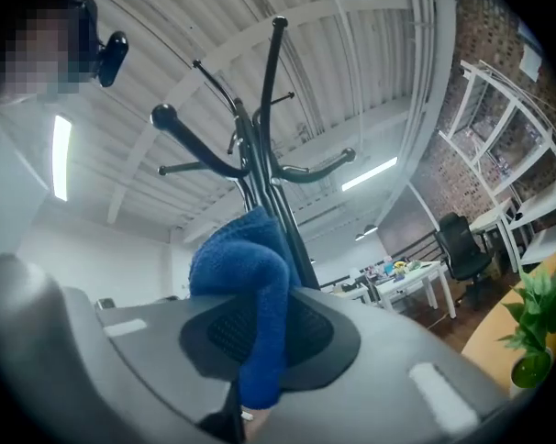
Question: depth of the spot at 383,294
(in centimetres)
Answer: About 129.6 cm

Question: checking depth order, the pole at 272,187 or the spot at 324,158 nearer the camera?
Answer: The pole at 272,187

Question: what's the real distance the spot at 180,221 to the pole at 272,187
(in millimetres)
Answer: About 3414 mm

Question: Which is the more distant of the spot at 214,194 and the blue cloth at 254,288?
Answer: The spot at 214,194

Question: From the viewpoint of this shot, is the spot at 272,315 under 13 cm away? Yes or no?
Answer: Yes

